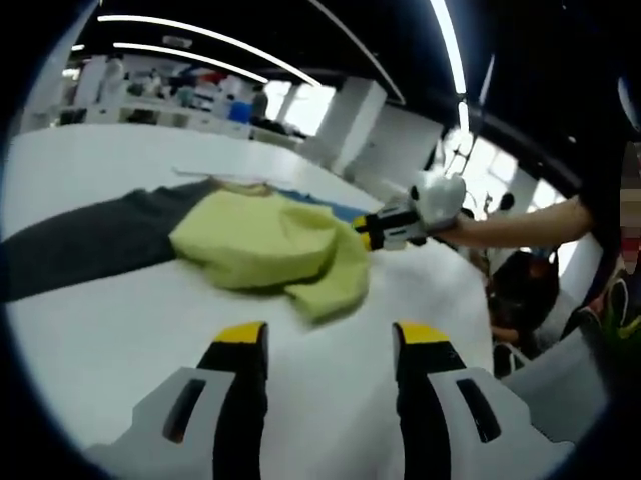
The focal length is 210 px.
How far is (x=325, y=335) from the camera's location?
16.4 cm

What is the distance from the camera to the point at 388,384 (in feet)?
0.449

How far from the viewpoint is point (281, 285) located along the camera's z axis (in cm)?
19.6

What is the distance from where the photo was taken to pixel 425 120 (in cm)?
397.8

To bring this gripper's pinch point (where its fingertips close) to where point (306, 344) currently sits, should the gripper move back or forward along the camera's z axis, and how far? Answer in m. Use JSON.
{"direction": "forward", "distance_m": 0.024}

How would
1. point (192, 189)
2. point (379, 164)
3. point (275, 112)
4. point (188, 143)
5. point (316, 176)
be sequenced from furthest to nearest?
point (275, 112), point (379, 164), point (316, 176), point (188, 143), point (192, 189)

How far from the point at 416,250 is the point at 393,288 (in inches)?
9.77

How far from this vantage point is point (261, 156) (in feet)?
2.298

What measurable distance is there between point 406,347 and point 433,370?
21mm

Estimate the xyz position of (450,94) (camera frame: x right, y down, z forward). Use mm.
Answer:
(2301, -2659, 2905)

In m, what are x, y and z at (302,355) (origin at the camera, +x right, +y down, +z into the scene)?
(-0.019, 0.089, 0.138)

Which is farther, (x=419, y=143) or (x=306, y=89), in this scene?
(x=306, y=89)

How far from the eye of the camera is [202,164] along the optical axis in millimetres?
389

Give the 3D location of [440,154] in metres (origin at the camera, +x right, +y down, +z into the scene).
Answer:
(0.572, -0.411, 0.935)

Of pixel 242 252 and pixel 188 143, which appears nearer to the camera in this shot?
pixel 242 252

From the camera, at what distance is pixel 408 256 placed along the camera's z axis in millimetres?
424

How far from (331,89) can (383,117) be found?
1530mm

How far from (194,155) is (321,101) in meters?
5.330

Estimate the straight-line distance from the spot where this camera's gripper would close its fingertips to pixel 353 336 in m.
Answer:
0.069

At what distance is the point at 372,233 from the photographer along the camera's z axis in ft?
1.015

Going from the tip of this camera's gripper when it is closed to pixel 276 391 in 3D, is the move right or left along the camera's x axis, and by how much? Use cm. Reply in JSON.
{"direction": "left", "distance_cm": 3.0}

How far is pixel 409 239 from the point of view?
0.291 m

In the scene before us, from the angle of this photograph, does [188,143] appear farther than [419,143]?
No

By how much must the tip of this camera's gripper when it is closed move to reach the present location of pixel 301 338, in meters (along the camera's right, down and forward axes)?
(-0.019, 0.031, 0.027)

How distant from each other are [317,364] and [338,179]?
33.09 inches

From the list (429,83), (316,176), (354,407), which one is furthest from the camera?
(429,83)

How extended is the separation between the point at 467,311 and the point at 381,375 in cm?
26.6
